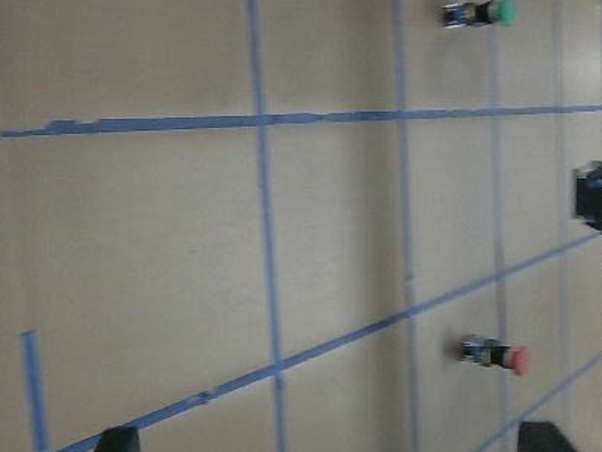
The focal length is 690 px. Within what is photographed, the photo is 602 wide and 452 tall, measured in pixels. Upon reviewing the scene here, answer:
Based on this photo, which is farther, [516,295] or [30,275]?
[516,295]

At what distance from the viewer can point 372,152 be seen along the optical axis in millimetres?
774

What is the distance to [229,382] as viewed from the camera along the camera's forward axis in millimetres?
634

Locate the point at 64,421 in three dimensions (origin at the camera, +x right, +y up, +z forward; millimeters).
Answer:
(-175, -144, 509)

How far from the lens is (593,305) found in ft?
4.375

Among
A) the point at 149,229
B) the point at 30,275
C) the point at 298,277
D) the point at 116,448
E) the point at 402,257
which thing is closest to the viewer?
the point at 116,448

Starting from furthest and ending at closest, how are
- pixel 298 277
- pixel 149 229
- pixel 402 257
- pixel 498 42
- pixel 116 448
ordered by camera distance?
1. pixel 498 42
2. pixel 402 257
3. pixel 298 277
4. pixel 149 229
5. pixel 116 448

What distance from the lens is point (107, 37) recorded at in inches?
20.04

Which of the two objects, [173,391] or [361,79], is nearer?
[173,391]

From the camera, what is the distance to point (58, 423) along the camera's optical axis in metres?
0.505

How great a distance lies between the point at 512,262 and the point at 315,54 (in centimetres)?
53.0

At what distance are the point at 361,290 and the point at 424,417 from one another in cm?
22.7

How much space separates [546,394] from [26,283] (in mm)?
958

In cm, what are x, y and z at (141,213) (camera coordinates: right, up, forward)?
(-12.7, 1.0, 54.6)

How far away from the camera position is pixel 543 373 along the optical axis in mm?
1170

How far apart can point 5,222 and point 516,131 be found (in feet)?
2.616

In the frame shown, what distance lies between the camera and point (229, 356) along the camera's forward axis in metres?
0.631

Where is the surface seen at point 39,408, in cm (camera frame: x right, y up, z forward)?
(-18.8, -13.1, 49.3)

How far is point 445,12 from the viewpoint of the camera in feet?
2.849

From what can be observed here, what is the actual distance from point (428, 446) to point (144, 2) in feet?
2.171

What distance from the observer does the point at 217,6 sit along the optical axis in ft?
1.928

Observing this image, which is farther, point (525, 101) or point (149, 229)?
point (525, 101)

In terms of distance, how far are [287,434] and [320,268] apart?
0.170 meters
